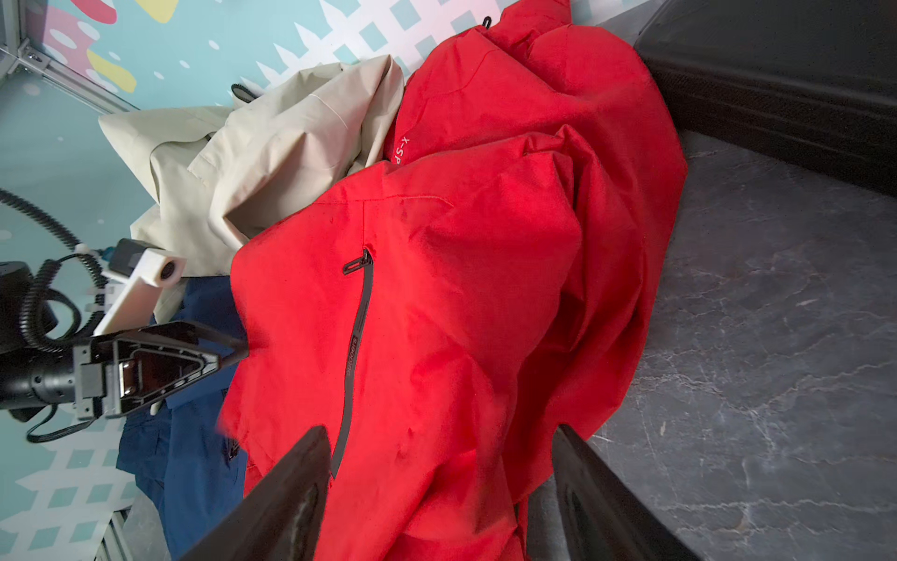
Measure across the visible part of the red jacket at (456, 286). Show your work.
Real size ≈ 25.4 cm
Endpoints: (345, 179), (600, 425)
Size in the image = √((600 - 345)² + (425 - 179)²) = 354 px
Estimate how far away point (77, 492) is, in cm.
60.2
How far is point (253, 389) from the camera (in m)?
0.327
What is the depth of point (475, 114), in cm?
25.3
